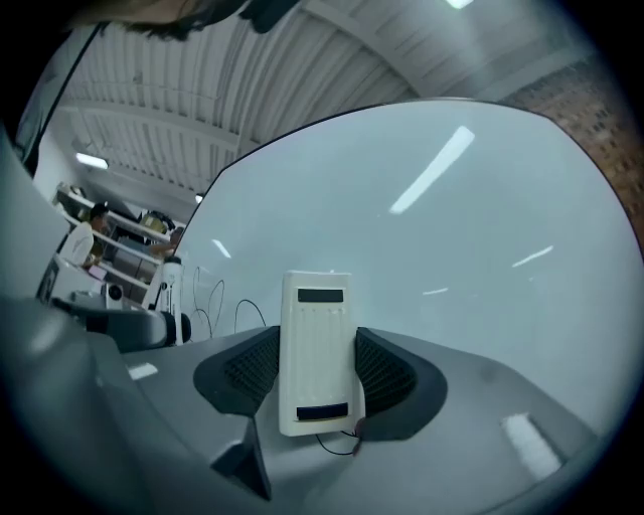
the depth at the white block located at (320, 347)? Round it. Depth: 9 centimetres.
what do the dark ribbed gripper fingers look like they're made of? They look like a flexible rubber or soft plastic.
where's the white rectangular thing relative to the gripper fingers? between the two fingers
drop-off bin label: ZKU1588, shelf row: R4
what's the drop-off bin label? The drop-off bin label is ZKU1588.
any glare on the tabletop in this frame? Yes, the overhead lights leave bright streaks reflected on the glossy surface.
